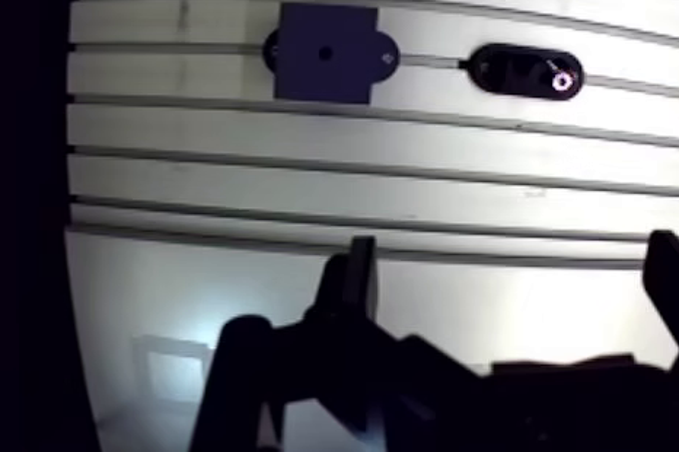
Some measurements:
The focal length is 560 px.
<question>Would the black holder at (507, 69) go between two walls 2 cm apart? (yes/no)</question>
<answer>no</answer>
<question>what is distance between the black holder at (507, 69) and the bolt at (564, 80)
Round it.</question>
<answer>5 cm</answer>
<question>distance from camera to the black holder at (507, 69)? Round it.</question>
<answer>48 cm</answer>
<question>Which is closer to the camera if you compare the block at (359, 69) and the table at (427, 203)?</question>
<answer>the block</answer>
